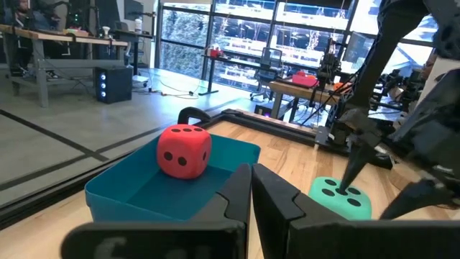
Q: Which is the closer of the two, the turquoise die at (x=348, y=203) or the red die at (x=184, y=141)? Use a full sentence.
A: Looking at the turquoise die at (x=348, y=203) and the red die at (x=184, y=141), what sits nearer the lens is the turquoise die.
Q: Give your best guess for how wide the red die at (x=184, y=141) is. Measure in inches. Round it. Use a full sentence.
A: The width across the red die at (x=184, y=141) works out to 4 in.
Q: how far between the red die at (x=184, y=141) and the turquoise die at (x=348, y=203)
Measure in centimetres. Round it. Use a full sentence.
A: Going straight from the red die at (x=184, y=141) to the turquoise die at (x=348, y=203) covers 26 cm.
